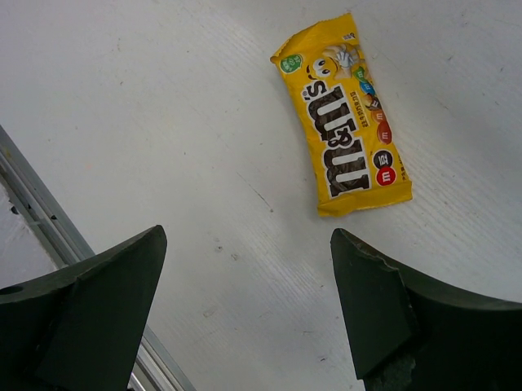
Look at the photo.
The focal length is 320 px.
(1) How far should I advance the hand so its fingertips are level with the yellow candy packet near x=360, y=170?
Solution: approximately 0.060 metres
